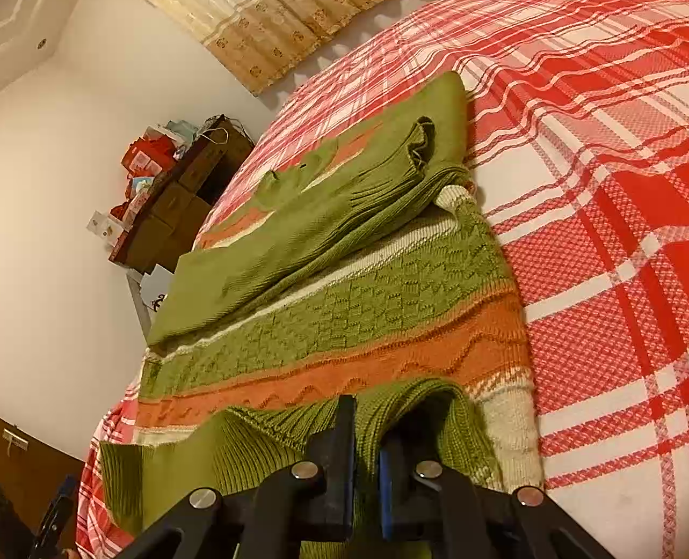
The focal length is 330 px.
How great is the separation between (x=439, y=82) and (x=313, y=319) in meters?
0.205

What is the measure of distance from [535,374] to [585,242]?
0.056m

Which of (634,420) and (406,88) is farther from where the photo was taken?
(406,88)

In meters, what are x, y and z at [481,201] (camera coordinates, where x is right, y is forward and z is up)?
(0.068, 0.152, 0.040)

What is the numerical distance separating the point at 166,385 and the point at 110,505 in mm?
138

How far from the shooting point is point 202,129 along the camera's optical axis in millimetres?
1974

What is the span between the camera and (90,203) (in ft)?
5.371

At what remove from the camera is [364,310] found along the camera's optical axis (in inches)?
6.37

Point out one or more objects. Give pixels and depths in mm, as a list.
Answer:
- sweater [357,304]: 167 mm

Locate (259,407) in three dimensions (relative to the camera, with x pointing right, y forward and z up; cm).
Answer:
(-4.9, 17.4, -7.2)

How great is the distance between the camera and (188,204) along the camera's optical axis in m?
1.642

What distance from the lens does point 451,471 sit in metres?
0.068

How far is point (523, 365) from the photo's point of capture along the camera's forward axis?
0.094 metres

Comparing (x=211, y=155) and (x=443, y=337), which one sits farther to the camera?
(x=211, y=155)

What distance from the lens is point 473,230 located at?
0.451 feet

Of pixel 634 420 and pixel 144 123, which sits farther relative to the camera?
pixel 144 123

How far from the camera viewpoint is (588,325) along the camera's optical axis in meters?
0.087

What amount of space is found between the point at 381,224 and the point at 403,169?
3.4 cm
